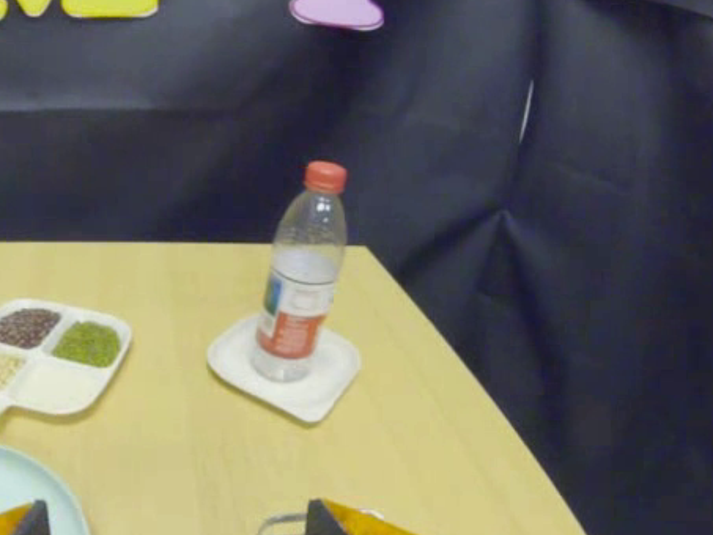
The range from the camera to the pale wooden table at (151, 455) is 35.0 cm.
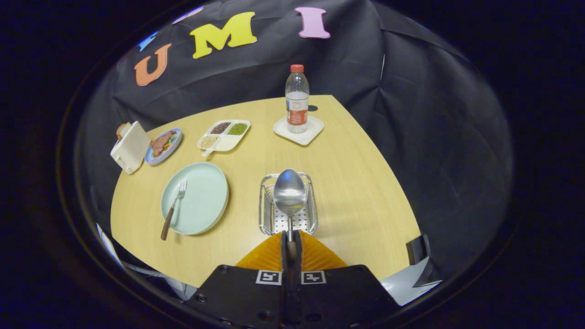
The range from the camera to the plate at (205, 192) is 29.3 cm.
